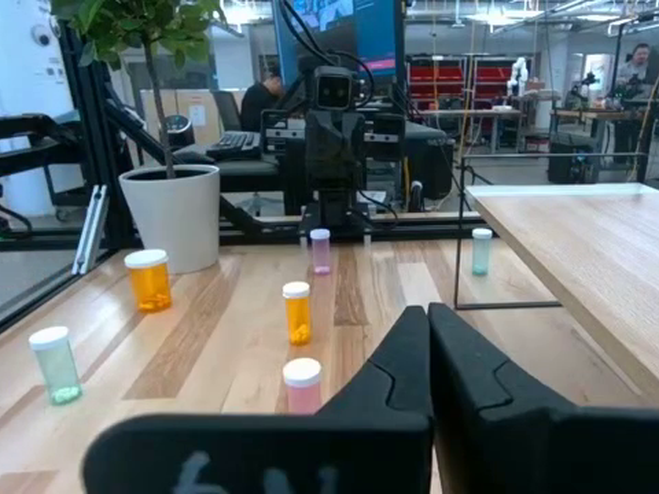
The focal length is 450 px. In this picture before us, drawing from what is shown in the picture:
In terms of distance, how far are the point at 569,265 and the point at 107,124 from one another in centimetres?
69.6

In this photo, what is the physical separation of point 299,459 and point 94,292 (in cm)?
65.9

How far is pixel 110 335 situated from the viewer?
50.7cm

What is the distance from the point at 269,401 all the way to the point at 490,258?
16.52 inches

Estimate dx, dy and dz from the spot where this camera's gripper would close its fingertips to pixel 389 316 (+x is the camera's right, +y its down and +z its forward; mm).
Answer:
(47, 60, 401)

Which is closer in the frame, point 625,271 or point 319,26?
point 625,271

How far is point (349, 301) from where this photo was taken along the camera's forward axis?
550 mm

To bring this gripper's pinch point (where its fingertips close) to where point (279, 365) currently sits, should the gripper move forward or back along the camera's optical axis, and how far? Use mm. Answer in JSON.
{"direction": "forward", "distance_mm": 322}

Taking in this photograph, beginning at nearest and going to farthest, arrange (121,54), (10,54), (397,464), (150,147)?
(397,464), (121,54), (150,147), (10,54)

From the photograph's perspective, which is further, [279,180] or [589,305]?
[279,180]

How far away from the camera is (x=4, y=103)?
356.4 centimetres

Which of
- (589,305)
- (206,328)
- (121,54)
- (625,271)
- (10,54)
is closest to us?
(589,305)

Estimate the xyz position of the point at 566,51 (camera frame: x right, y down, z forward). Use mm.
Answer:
(2288, -1896, 4069)

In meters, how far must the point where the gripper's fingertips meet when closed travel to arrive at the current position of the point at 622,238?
0.257

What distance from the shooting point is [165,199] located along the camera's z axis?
0.617 metres

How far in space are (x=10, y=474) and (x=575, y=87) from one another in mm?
4881

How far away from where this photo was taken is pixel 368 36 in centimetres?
103.4

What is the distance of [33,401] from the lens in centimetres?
40.6

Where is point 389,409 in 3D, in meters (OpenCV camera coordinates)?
(0.008, 0.022, 0.058)

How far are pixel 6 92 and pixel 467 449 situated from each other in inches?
172.63

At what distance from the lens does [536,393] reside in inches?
2.39

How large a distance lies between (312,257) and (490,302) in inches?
11.32

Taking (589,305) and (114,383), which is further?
(114,383)

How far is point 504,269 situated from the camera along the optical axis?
0.614 metres

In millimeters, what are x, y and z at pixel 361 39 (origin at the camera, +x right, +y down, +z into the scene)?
(79, -494, 1057)

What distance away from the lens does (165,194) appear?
2.011 feet

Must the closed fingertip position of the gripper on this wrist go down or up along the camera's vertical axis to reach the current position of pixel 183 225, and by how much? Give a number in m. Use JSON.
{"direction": "up", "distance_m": 0.048}
